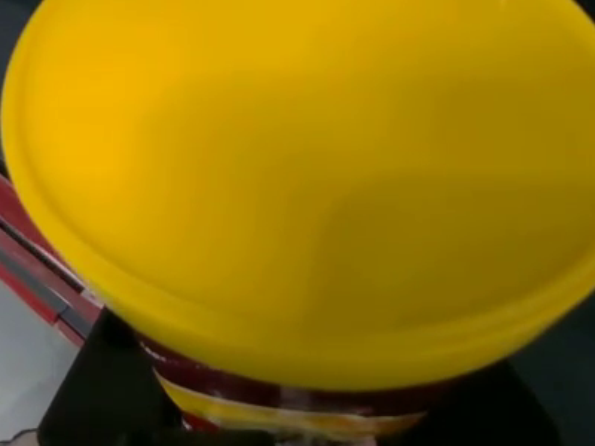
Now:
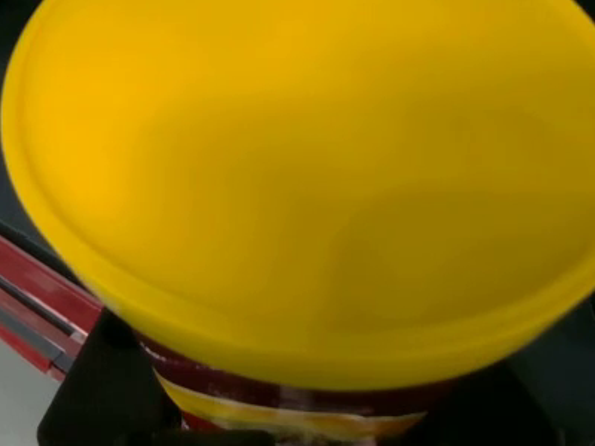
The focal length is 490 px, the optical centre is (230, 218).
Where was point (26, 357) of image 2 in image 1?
[33, 308]
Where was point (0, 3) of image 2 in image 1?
out of view
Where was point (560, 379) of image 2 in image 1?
out of view
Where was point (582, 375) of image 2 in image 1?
out of view
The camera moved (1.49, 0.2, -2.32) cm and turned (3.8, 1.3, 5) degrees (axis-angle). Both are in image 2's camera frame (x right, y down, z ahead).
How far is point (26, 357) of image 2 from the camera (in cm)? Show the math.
Same point in image 1: (33, 308)
Lens distortion: small
Without the rotation = (33, 308) rotated by (-3.8, -1.3, -5) degrees = (27, 361)
Parallax in y = 361 − 357 = 4 px, too small to triangulate
Estimated depth ≈ 127.7 cm
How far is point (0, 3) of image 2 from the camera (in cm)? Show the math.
Same point in image 1: out of view, so can't triangulate
Estimated depth ≈ 59.4 cm
